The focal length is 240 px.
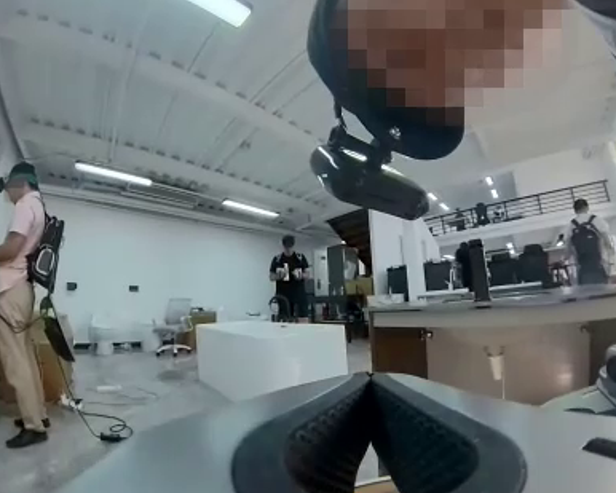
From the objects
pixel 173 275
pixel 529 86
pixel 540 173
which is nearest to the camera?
pixel 529 86

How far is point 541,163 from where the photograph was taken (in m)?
5.36

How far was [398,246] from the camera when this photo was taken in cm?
501.0

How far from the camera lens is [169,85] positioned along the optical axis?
210.7cm

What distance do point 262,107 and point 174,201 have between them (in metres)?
2.86

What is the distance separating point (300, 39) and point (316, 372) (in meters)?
2.80

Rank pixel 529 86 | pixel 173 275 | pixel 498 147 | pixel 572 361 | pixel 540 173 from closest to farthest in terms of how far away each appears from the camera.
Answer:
pixel 572 361 < pixel 529 86 < pixel 498 147 < pixel 173 275 < pixel 540 173

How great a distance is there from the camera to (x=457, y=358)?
0.96 m

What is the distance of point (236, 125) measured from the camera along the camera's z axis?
3.01 m

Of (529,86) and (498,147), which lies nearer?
(529,86)

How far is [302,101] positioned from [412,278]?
3.13 meters

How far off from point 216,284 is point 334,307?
2699 mm

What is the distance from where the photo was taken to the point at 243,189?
4.50 metres

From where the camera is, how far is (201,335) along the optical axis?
7.869 feet

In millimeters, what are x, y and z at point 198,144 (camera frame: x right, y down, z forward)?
(-1627, -1470, 3381)

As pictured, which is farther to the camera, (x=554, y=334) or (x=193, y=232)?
(x=193, y=232)

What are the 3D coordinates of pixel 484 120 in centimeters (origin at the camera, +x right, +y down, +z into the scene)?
(222.3, -174.0, 242.4)

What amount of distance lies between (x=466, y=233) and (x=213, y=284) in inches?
334.36

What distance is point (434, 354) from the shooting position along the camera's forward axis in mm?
1056

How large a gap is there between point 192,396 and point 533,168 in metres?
9.93

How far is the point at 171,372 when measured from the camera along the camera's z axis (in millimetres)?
2663

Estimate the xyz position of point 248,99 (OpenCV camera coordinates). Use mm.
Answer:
(-742, -1673, 2597)

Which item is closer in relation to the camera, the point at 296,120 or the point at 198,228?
the point at 296,120
